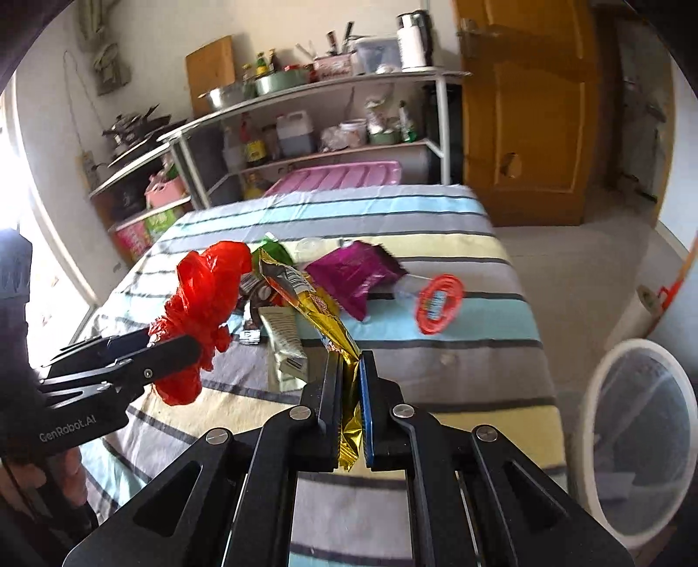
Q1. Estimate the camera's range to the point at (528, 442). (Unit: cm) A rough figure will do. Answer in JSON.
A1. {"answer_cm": 12}

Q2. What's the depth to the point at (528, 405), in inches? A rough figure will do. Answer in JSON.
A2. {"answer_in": 6}

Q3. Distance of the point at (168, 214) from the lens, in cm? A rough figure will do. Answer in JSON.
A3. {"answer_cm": 105}

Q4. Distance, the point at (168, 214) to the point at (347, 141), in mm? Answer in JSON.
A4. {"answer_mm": 913}

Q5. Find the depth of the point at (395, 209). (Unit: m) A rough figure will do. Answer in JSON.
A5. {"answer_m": 0.35}

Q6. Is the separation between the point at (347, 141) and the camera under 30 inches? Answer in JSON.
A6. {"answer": false}

